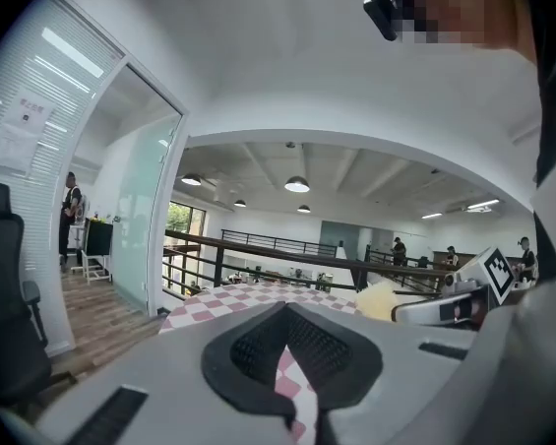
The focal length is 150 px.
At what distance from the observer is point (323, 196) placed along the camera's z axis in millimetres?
6299

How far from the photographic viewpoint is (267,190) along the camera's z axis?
6.769 meters

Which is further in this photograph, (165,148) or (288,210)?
(288,210)

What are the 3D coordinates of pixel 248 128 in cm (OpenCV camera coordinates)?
(-30.8, -96.6, 138.0)

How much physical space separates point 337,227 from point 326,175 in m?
2.347

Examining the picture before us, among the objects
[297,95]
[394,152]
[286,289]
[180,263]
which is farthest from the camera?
[180,263]

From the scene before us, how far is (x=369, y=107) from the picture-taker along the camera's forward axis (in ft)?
3.744

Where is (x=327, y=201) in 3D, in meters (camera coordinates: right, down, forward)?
(2.144, -0.943, 6.248)

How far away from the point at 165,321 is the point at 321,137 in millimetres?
1699

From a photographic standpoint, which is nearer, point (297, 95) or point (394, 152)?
point (394, 152)

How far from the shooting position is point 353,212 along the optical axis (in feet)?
19.615

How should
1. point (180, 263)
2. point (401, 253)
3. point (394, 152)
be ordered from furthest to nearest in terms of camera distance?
point (180, 263) → point (401, 253) → point (394, 152)

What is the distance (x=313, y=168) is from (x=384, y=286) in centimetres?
534.2

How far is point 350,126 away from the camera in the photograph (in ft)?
3.800

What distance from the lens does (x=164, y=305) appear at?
1.340 metres

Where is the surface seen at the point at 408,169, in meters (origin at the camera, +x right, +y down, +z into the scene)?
(3.704, -1.564, 3.254)

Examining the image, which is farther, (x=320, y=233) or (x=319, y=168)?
(x=320, y=233)

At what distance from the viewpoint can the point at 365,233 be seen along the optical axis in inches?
234.34

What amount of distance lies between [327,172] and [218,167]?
3.936 meters

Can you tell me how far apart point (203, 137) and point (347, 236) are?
626.8 cm

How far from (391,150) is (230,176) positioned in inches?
208.66

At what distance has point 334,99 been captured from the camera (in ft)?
4.038

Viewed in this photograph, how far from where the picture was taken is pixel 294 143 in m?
2.731
